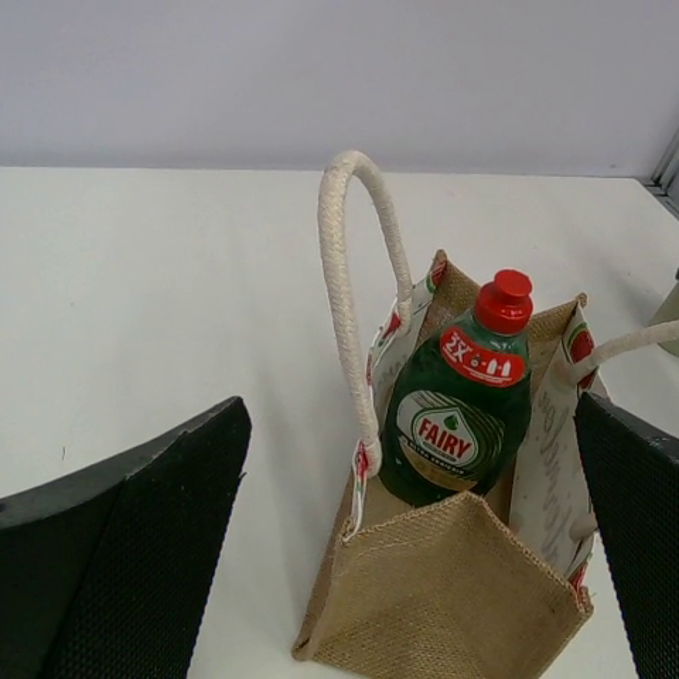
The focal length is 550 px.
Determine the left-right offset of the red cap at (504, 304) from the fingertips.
48 mm to the right.
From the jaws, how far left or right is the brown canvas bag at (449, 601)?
18 mm to the right.
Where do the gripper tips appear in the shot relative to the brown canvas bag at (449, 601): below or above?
Above.
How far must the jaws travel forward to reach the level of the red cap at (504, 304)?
120 mm.
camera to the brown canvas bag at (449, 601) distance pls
280 mm.
